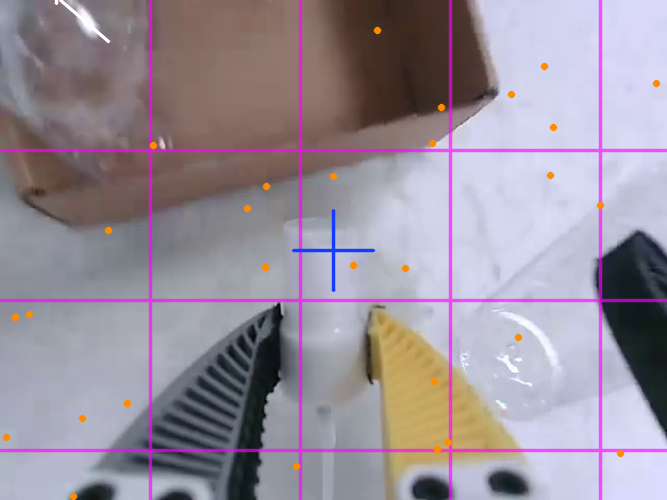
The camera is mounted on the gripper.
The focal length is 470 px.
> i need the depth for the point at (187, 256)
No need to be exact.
185 millimeters.
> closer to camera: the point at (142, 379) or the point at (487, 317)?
The point at (142, 379).
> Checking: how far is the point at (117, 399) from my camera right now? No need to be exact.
171 millimeters.
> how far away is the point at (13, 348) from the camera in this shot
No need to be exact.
166 millimeters.
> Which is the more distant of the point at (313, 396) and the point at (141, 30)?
The point at (141, 30).
